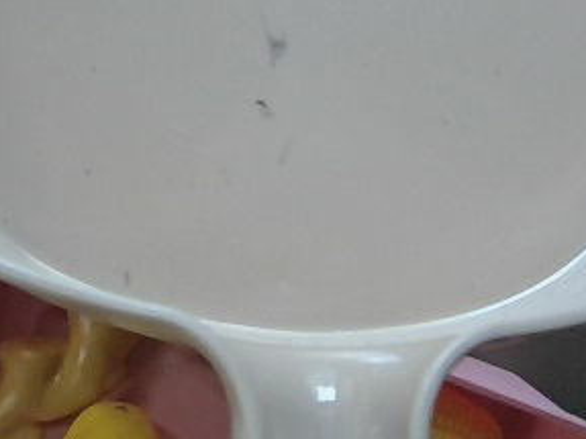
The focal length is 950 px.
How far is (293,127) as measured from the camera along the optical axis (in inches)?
8.49

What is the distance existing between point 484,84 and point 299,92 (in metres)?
0.045

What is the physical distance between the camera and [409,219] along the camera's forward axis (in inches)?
8.32

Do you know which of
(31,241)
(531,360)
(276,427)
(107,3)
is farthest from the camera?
(531,360)

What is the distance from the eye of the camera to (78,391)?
47.8cm

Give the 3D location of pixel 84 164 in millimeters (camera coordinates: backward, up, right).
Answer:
(-211, 12, -47)

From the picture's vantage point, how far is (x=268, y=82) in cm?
21.8

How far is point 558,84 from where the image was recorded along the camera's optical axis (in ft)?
0.756

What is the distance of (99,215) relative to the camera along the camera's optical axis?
206 mm

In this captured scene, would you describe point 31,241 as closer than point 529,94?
Yes

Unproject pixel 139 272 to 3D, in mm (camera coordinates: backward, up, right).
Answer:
(-201, -11, -32)

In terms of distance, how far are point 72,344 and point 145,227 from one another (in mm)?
291

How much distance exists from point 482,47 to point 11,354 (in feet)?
1.087

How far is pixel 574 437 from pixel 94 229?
10.97 inches

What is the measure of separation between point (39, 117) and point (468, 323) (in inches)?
4.27

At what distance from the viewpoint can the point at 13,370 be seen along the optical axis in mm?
478

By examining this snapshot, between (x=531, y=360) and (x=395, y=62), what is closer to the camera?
(x=395, y=62)

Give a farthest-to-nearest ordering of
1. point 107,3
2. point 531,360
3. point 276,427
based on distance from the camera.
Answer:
point 531,360 → point 107,3 → point 276,427

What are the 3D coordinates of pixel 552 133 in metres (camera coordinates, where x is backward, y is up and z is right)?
(-0.226, 0.020, 0.061)

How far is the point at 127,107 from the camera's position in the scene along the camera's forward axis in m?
0.216

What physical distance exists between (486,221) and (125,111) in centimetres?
8.5

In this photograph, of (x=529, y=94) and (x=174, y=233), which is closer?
(x=174, y=233)

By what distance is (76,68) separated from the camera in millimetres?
218
